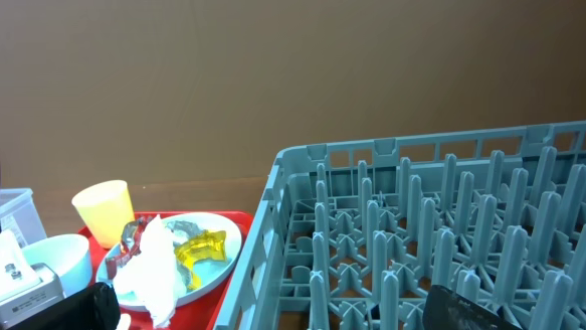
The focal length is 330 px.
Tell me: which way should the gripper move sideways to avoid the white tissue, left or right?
right
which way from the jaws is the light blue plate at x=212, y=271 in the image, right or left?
left
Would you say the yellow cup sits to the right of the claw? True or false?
false
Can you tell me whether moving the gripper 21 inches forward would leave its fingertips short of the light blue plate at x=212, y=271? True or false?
false
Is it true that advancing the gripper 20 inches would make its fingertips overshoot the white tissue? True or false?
true
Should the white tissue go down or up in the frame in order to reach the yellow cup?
up
